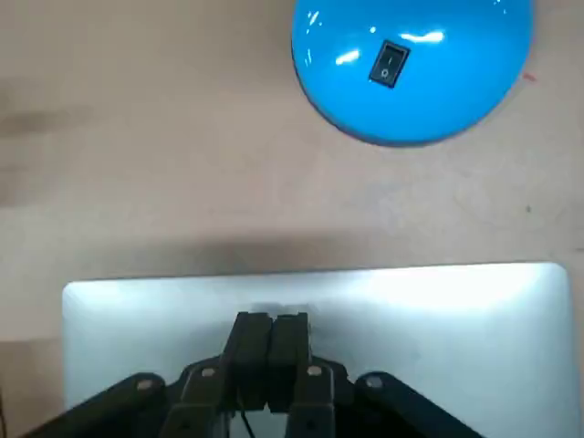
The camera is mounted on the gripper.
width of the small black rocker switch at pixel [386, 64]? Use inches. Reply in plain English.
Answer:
Measured across, the small black rocker switch at pixel [386, 64] comes to 0.6in.
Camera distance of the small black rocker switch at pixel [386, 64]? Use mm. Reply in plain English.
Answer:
The z-distance from the camera to the small black rocker switch at pixel [386, 64] is 184mm.
